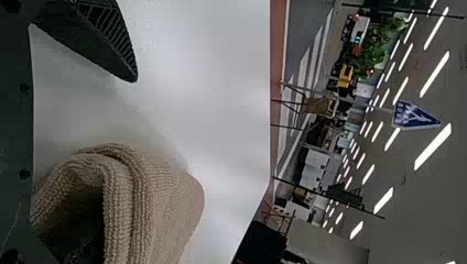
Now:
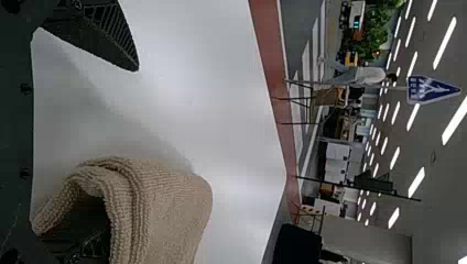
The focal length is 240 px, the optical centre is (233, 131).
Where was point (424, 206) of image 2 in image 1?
[387, 224]
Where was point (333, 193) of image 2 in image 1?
[305, 197]
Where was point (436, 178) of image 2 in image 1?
[403, 200]
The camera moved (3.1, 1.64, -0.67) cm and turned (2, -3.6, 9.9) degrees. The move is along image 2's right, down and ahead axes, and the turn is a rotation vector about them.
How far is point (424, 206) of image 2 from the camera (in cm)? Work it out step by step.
Same point in image 1: (387, 224)
Lens distortion: small
Without the rotation = (387, 224) rotated by (-2, 3.6, -9.9) degrees = (427, 207)
Parallax in x = 427 - 424 = 3 px, too small to triangulate
Depth by eye ≈ 474.7 cm
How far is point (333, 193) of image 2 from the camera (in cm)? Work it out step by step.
Same point in image 1: (305, 197)
Lens distortion: small
Without the rotation = (305, 197) rotated by (-2, 3.6, -9.9) degrees = (334, 192)
Parallax in x = 334 - 333 = 1 px, too small to triangulate
Depth by eye ≈ 839.1 cm
